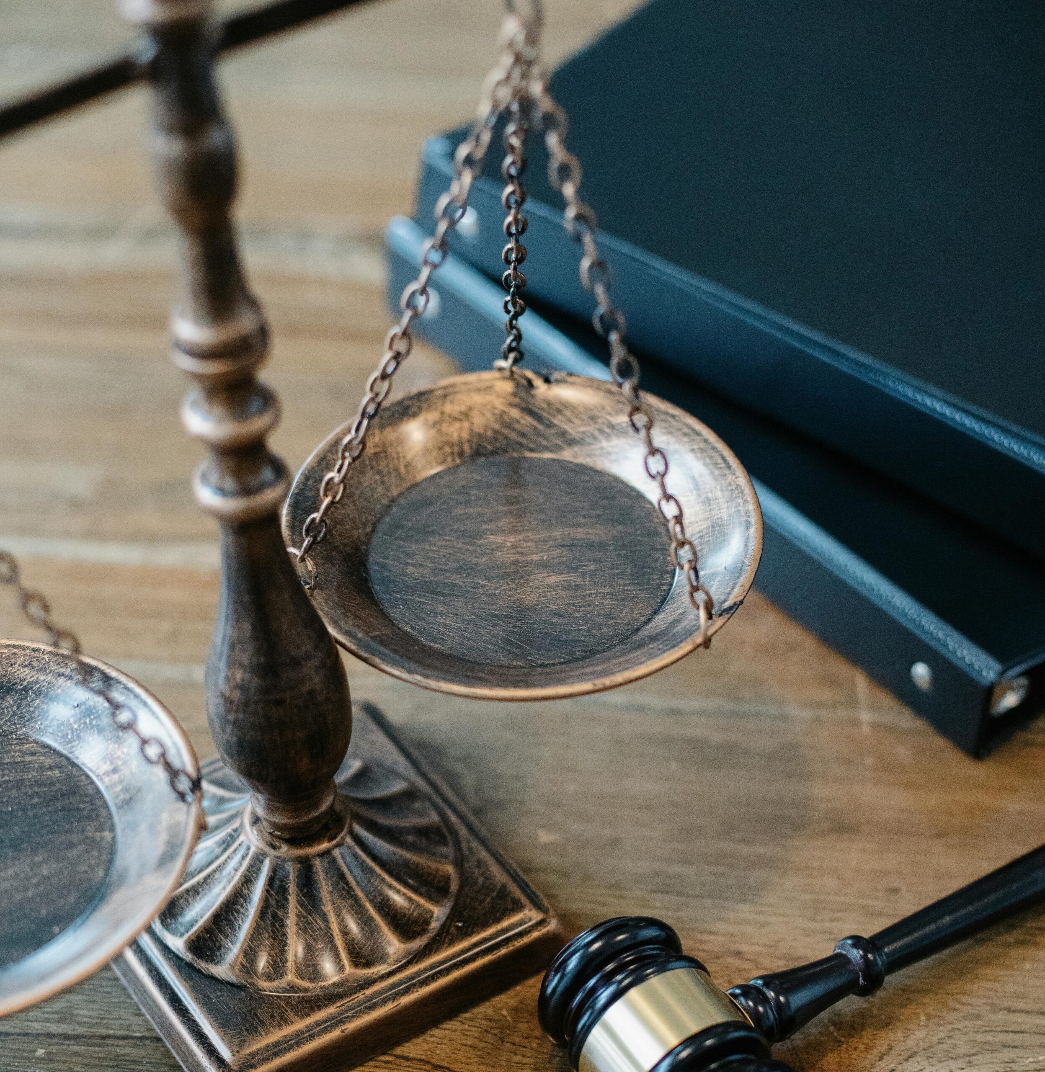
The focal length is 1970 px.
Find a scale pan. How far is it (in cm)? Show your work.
Pixel: (524, 537)
Endpoints: (290, 544), (759, 531)
Span in the image = √((759 - 290)² + (544 - 531)²) = 469 px
Physical span ≈ 10.1 cm
Distance from the camera = focal length × physical span / span in the image = 1970 × 10.1 / 469 = 42.4 cm
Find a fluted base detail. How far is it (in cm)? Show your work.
Pixel: (314, 885)
Endpoints: (153, 928), (455, 849)
Span in the image = √((455 - 153)² + (928 - 849)²) = 312 px
Physical span ≈ 6.9 cm
Distance from the camera = focal length × physical span / span in the image = 1970 × 6.9 / 312 = 43.6 cm
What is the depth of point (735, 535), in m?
0.408
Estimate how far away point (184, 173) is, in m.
0.329
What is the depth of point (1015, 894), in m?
0.442
